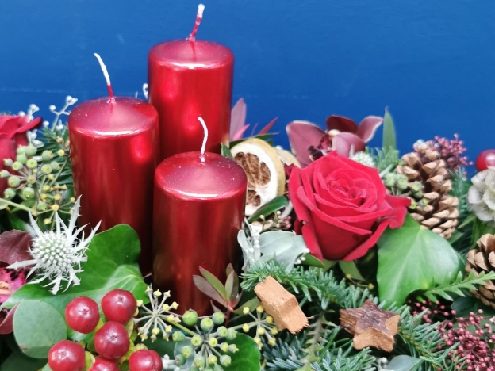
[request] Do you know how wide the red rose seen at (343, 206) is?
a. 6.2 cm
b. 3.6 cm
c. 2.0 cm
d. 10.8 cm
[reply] a
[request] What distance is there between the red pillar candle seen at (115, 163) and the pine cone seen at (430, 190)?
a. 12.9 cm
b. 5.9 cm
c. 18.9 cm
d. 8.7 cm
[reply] c
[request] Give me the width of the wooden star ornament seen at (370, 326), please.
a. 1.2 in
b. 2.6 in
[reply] a
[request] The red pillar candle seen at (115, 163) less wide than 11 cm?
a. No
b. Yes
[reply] b
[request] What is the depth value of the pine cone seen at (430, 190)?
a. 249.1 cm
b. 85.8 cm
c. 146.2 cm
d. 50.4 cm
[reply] d
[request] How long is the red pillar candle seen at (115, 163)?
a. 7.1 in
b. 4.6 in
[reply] b
